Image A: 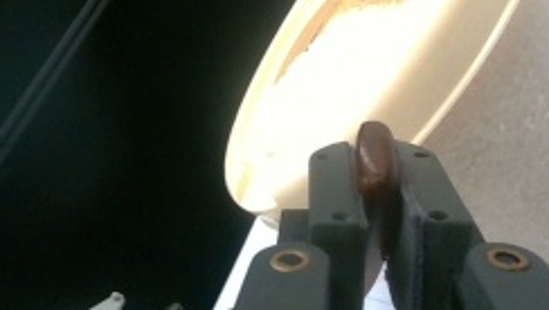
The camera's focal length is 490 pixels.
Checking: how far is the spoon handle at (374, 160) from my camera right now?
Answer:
around 94mm
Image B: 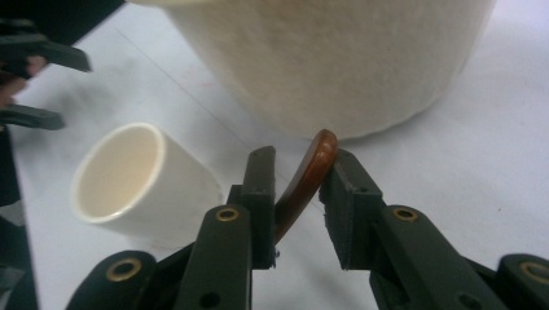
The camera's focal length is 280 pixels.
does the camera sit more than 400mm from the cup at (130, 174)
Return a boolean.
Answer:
false
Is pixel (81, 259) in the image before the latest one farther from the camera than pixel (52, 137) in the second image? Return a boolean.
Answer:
true
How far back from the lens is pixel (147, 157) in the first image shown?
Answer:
around 1223mm
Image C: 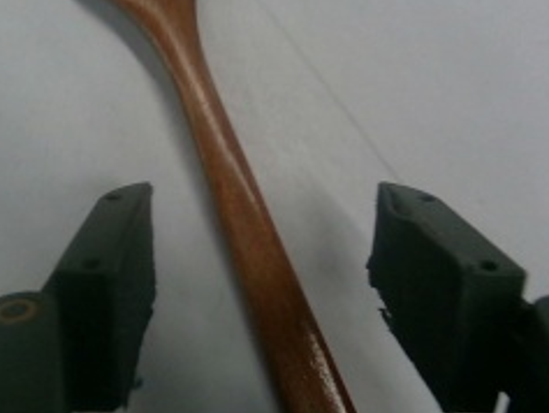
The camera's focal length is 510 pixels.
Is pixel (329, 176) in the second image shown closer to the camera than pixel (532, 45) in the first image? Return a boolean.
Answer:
true
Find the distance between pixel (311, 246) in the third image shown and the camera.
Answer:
around 127mm
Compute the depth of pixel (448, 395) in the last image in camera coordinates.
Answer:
around 77mm
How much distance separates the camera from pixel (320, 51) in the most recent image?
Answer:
around 129mm
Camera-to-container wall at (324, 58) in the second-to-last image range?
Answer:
around 113mm
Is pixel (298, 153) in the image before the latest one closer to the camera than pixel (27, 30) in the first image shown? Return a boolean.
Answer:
true
